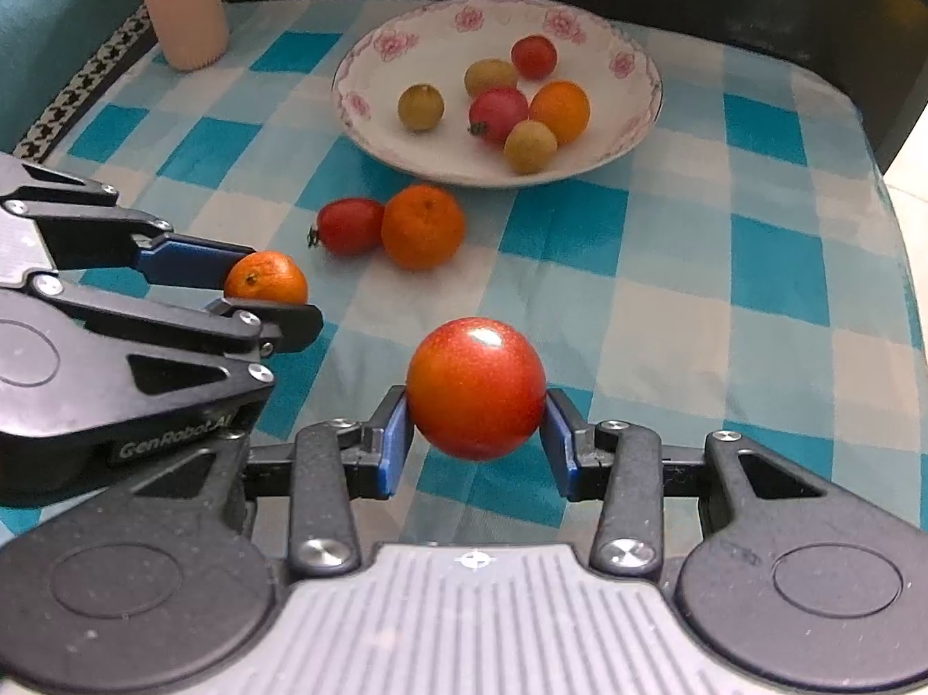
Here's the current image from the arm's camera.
Width across the mandarin @ (423, 219), please.
Options: 3.6 cm | 1.0 cm | 6.6 cm | 1.9 cm
Answer: 3.6 cm
The ribbed pink cylinder @ (184, 0) from the mandarin @ (423, 219), distance?
Options: 58.6 cm | 27.0 cm
Answer: 27.0 cm
Checking: how far is the ribbed pink cylinder from my camera right now?
Options: 29.2 cm | 52.2 cm
Answer: 29.2 cm
